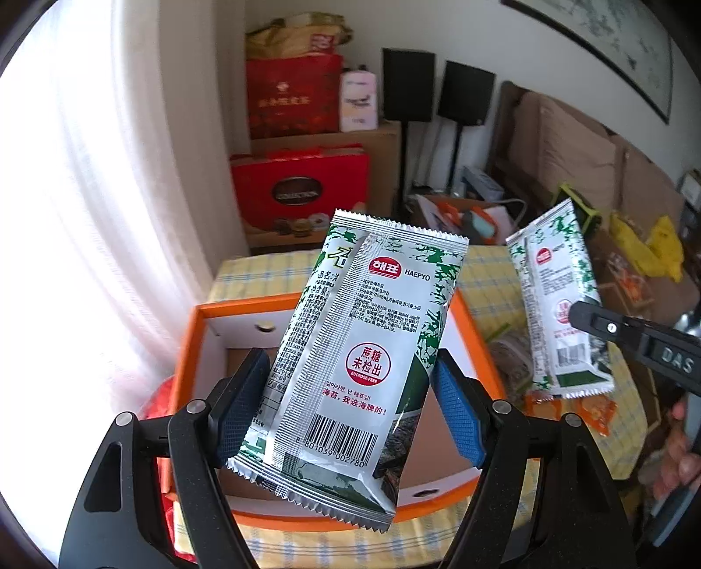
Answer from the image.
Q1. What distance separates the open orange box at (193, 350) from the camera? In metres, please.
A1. 0.199 m.

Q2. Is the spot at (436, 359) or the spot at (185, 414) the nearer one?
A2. The spot at (185, 414).

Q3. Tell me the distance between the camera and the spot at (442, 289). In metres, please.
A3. 0.116 m.

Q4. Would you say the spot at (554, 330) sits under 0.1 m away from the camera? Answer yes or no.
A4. No.

